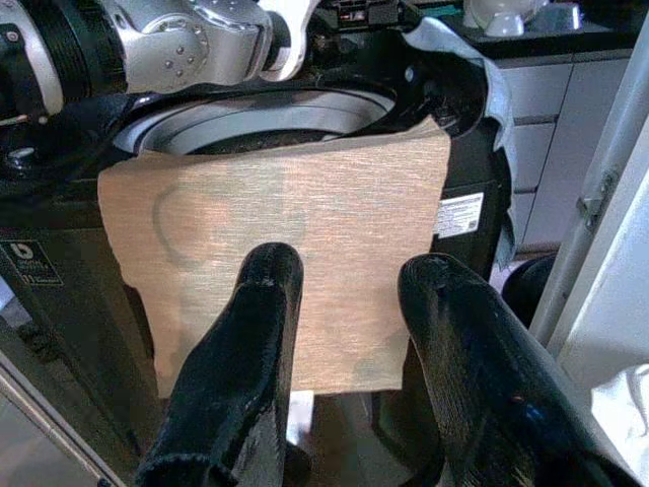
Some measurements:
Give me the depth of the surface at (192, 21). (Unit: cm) Around 24.9 cm
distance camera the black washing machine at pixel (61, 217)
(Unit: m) Around 0.415 m
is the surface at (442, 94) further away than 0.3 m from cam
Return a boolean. True
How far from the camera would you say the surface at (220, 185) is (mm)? Around 388 mm
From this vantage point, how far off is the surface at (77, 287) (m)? Around 0.468 m
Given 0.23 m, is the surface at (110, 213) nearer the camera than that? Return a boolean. False
